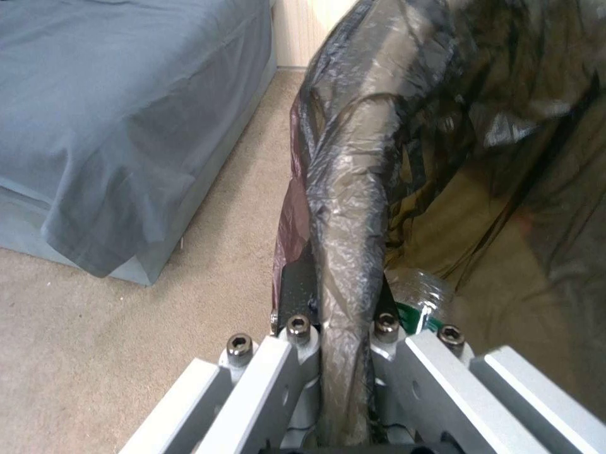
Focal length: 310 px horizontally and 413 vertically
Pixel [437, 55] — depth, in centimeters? 12.5
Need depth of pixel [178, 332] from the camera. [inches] 20.8
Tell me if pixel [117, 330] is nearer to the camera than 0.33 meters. No
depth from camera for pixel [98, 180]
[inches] 16.2
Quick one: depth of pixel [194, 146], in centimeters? 56.6
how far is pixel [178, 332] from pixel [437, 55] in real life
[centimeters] 51.7
